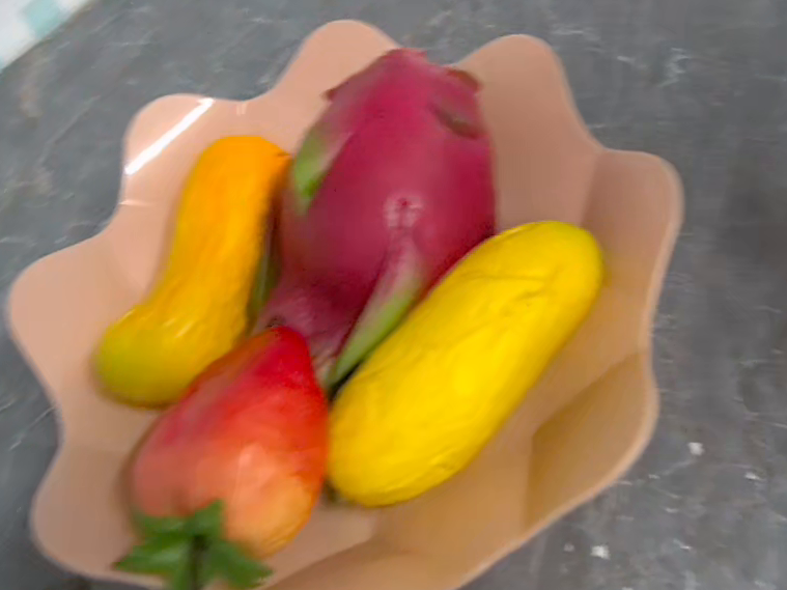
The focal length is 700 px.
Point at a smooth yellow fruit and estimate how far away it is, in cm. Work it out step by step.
Position in the image: (430, 395)
Edge pixels: (340, 494), (584, 230)
Size in pixels = sqrt((584 - 340)^2 + (494 - 230)^2) = 359 px
Physical size ≈ 12.0 cm
Distance from the camera = focal length * physical size / size in pixels = 700 * 12.0 / 359 = 23.4 cm
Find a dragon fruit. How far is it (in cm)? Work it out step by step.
Position in the image: (389, 188)
Edge pixels: (261, 309), (477, 97)
Size in pixels = sqrt((477 - 261)^2 + (309 - 97)^2) = 303 px
Physical size ≈ 11.7 cm
Distance from the camera = focal length * physical size / size in pixels = 700 * 11.7 / 303 = 27.0 cm
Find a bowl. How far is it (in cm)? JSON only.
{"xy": [368, 568], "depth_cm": 21.5}
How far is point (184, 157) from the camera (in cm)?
32.7
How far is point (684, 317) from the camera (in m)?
0.30
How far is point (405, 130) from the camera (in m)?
0.26
